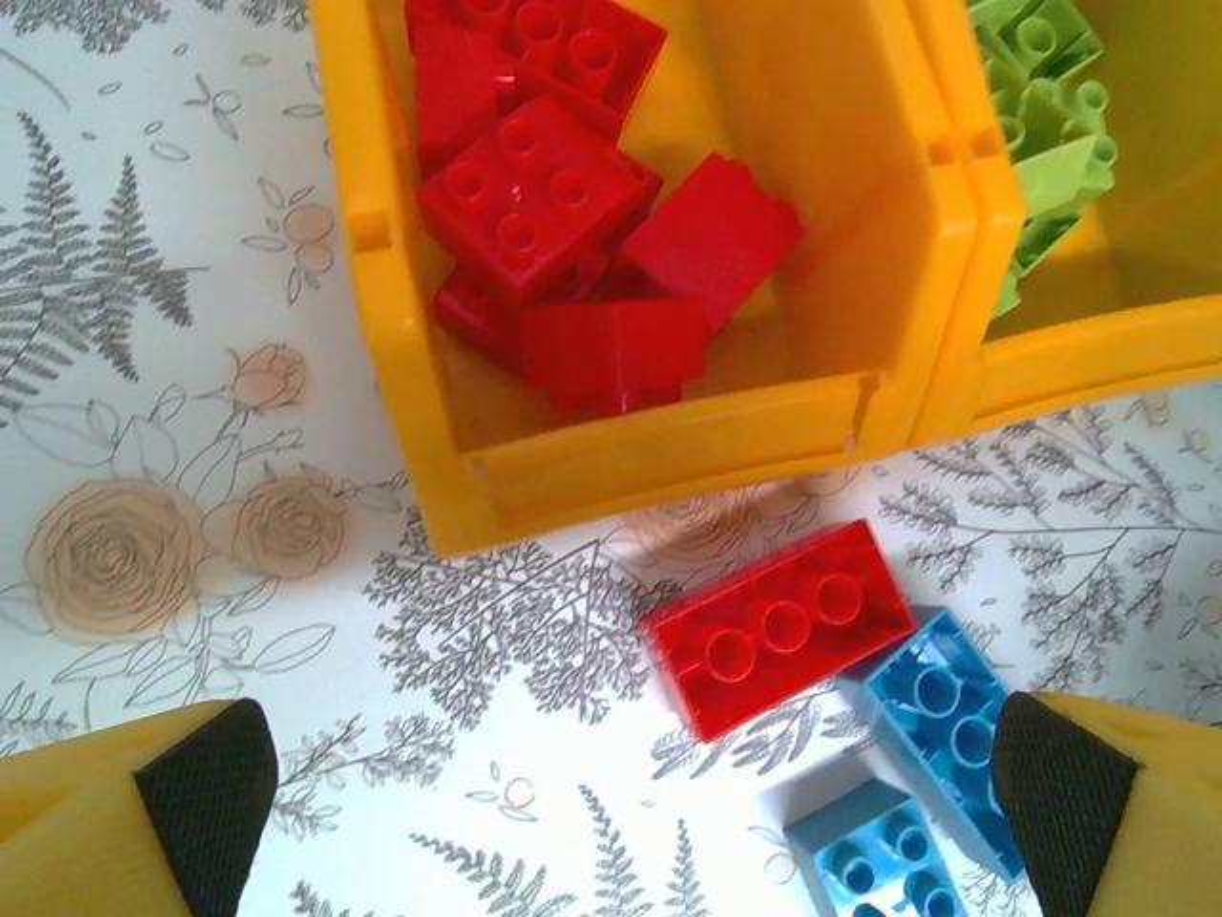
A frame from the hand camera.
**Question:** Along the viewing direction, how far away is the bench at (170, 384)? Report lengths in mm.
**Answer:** 191 mm

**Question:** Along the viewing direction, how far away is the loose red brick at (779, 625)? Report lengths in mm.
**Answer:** 188 mm

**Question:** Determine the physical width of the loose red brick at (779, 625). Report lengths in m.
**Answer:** 0.033 m

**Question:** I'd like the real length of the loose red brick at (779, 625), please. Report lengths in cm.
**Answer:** 6.3 cm

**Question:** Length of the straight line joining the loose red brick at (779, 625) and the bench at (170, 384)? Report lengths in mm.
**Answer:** 168 mm

